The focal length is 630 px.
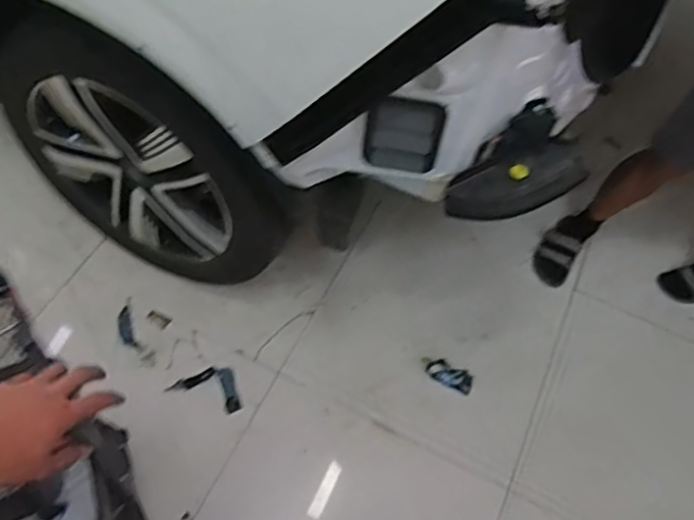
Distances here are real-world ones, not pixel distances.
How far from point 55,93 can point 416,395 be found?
1050 millimetres

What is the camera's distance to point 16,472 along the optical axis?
554mm

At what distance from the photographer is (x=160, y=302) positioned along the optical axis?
5.296 ft

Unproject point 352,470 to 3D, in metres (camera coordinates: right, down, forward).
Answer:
(0.013, 0.480, 1.438)

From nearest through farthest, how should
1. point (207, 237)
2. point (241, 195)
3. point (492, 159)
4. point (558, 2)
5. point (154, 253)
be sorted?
1. point (558, 2)
2. point (492, 159)
3. point (241, 195)
4. point (207, 237)
5. point (154, 253)

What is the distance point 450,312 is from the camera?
5.372ft

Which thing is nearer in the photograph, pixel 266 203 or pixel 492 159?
pixel 492 159

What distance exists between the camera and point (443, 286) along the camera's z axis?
5.400 feet

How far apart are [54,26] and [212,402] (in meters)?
0.876

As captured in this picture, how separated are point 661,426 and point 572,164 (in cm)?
92.5

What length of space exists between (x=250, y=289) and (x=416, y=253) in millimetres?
449

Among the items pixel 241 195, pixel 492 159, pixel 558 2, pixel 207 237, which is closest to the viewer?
pixel 558 2

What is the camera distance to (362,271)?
167.4cm

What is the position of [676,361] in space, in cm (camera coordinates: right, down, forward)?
(88.8, 27.4, 170.8)

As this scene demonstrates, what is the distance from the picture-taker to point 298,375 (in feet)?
5.102

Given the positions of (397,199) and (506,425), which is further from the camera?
(397,199)

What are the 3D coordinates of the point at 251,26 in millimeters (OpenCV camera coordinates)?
(-133, -325, 878)

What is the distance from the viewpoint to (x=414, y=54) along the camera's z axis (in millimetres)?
808

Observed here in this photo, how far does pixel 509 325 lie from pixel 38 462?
4.398ft

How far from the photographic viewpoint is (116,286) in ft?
5.350

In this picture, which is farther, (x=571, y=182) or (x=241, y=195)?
(x=241, y=195)

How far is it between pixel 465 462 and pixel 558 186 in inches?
27.77

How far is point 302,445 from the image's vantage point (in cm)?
146.9
